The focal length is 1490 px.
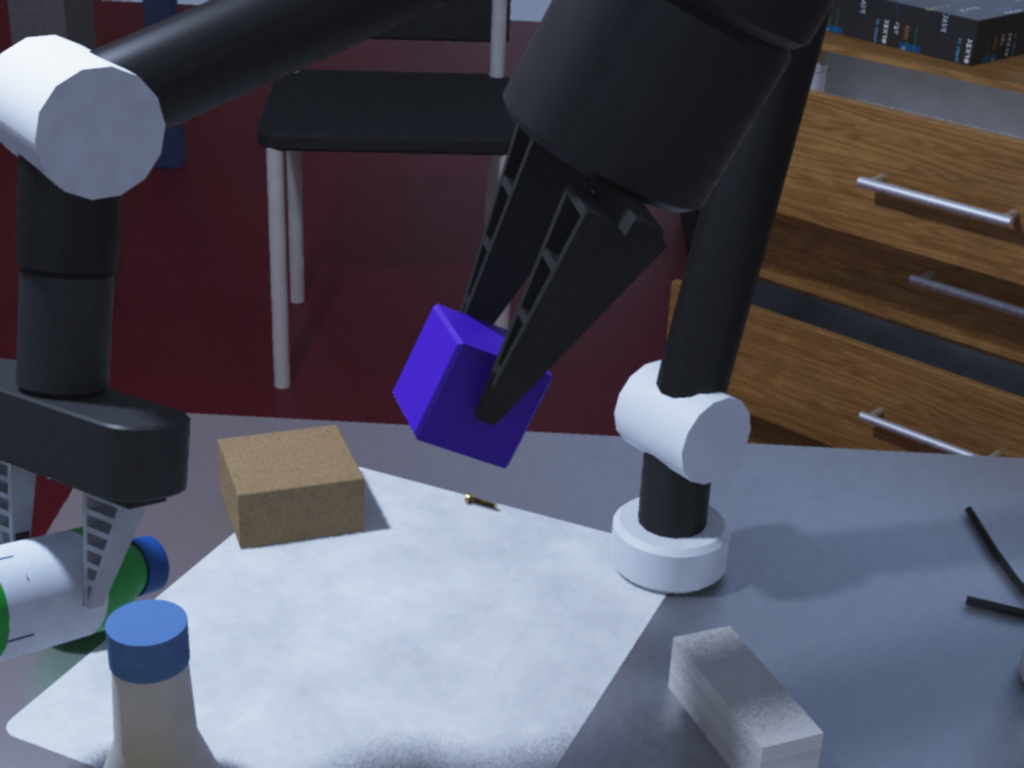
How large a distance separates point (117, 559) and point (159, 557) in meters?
0.064

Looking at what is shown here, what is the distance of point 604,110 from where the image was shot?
1.302 ft

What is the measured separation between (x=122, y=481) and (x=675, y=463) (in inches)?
15.71

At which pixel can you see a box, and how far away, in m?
[291, 486], 1.016 m

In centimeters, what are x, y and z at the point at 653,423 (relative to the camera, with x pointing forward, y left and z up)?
(95.7, -9.1, -2.5)

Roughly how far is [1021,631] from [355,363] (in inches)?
72.50

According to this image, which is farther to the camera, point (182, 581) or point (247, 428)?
point (247, 428)

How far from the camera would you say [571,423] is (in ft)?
8.259

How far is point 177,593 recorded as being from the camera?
97.2 centimetres

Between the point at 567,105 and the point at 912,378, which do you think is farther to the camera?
the point at 912,378

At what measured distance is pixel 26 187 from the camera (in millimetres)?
676

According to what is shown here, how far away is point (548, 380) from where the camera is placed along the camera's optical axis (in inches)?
17.81

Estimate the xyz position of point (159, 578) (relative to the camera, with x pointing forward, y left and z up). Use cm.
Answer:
(77.0, 18.3, -10.1)

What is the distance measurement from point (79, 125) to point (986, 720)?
0.615 m

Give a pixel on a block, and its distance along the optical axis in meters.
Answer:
(741, 703), 0.835 meters

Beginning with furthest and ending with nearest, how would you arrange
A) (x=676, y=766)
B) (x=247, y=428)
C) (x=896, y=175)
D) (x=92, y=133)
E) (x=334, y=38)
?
(x=896, y=175)
(x=247, y=428)
(x=676, y=766)
(x=334, y=38)
(x=92, y=133)

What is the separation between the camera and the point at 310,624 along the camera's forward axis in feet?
3.108

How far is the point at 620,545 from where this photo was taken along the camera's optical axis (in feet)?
3.280

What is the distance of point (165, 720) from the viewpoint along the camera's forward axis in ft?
1.828
